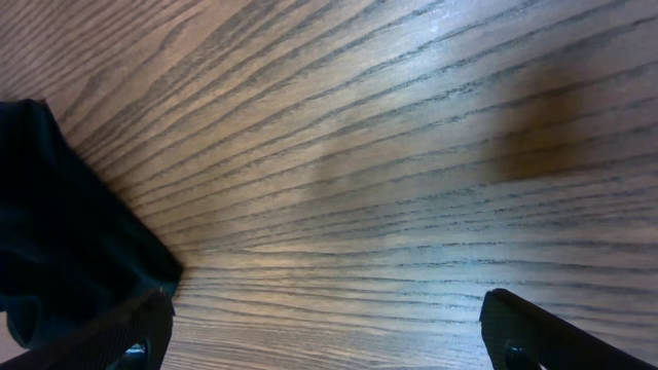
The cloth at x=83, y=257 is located nineteen centimetres from the end effector's fingertips.
